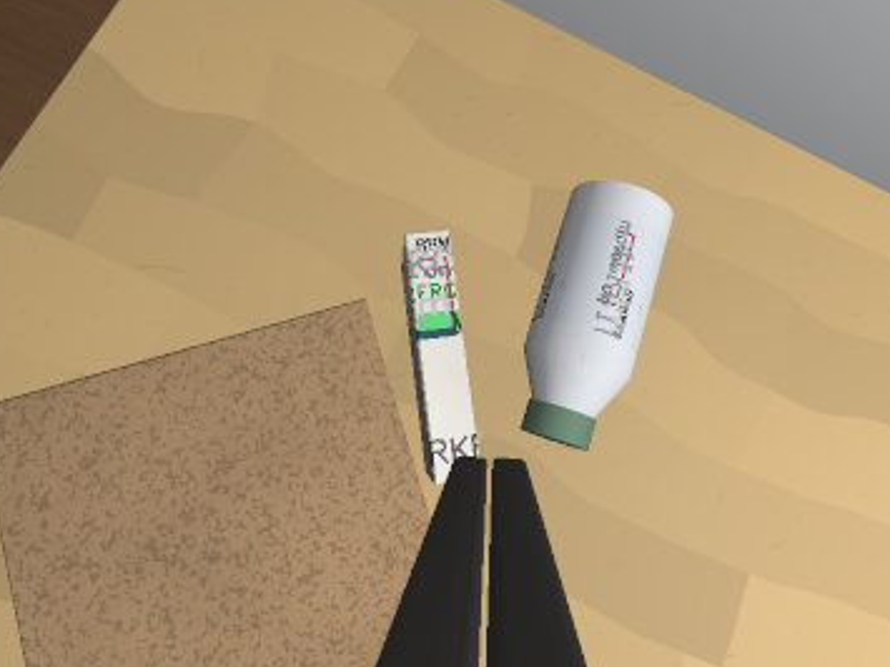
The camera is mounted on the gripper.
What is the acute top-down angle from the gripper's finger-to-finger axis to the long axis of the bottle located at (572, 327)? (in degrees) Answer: 74 degrees
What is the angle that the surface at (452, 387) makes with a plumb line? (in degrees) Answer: 89 degrees
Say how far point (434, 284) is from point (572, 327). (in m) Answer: 0.060 m
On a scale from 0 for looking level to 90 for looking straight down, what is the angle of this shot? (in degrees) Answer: 81 degrees
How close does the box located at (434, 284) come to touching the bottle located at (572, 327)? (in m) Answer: 0.024 m
